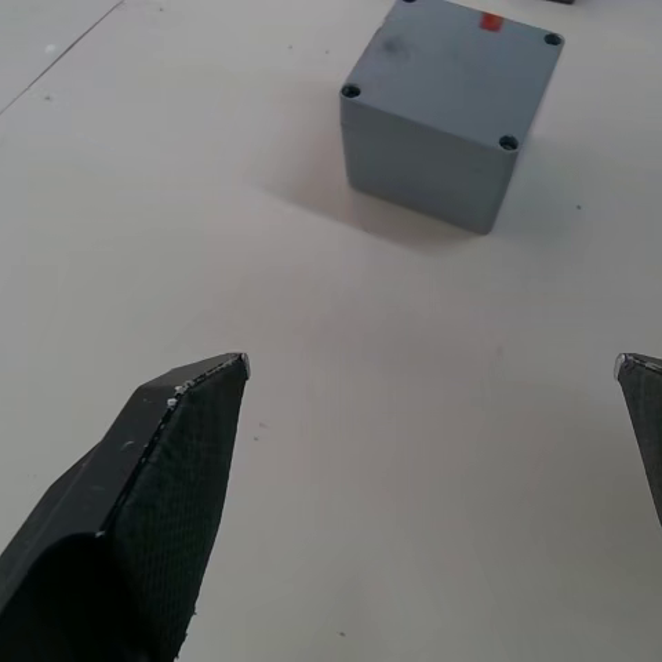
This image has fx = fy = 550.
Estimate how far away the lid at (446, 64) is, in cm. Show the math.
Real span ≈ 7.4 cm
Edges: (371, 40), (542, 96)
Span in the image = √((542 − 371)² + (96 − 40)²) = 180 px
Distance = focal length × real span ÷ span in the image = 550 × 7.4 ÷ 180 = 22.6 cm
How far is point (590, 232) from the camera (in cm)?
25.5
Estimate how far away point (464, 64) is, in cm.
22.3
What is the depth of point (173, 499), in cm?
6.8
